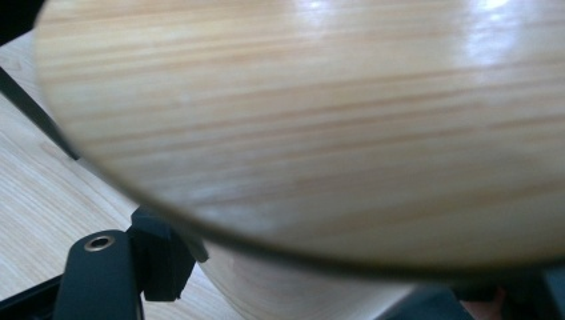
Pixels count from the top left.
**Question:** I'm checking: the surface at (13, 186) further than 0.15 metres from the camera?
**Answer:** Yes.

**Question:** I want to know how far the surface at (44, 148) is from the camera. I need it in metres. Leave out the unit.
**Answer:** 0.247

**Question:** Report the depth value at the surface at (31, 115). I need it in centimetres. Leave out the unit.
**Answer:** 19.7

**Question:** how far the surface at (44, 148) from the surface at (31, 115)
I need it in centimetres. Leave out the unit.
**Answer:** 6.3

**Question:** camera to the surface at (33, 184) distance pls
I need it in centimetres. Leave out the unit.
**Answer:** 22.7

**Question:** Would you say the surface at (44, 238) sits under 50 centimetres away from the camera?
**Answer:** Yes.

